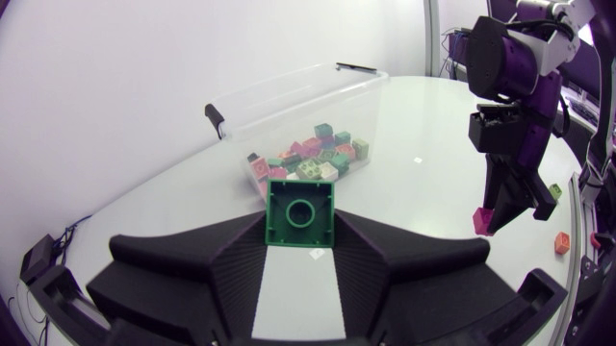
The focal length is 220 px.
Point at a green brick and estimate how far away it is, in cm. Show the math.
Position in the image: (300, 213)
Endpoints: (298, 246), (301, 180)
Span in pixels = sqrt((301 - 298)**2 + (246 - 180)**2) = 66 px
Physical span ~ 3.1 cm
Distance = focal length * physical span / span in pixels = 220 * 3.1 / 66 = 10.3 cm
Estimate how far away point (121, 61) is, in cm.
36.5
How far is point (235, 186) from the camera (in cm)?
43.4
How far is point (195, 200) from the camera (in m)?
0.417
